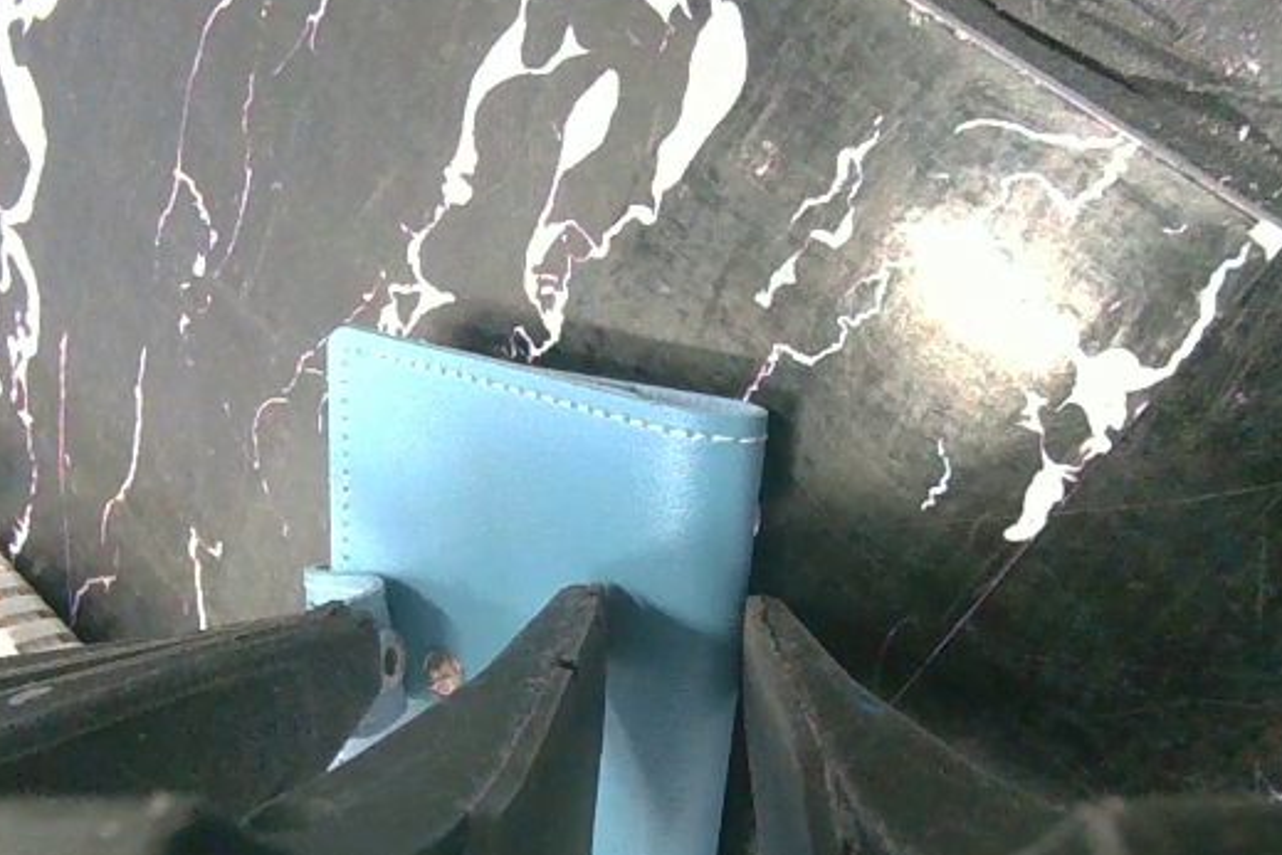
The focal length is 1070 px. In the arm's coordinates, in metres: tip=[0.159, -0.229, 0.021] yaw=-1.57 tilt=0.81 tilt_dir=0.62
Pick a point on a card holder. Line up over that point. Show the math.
Card holder: at (529, 483)
Spot straight below the gripper: (672, 614)
Gap right in the picture ~ -0.020 m
Gap up in the picture ~ 0.018 m
Picture right, in the arm's axes = (cos(yaw), sin(yaw)) = (cos(-1.57), sin(-1.57)) = (0.001, -1.000)
Picture up, in the arm's axes = (-sin(yaw), cos(yaw)) = (1.000, 0.001)
Move = gap right * picture right + gap up * picture up = -0.020 * (0.001, -1.000) + 0.018 * (1.000, 0.001) = (0.018, 0.020) m
New position = tip + move = (0.159, -0.229) + (0.018, 0.020) = (0.177, -0.209) m
Distance to move = sqrt(0.018**2 + 0.020**2) = 0.027 m
Lined up before moving (within 0.02 m)? 0.027 >= 0.02, so no
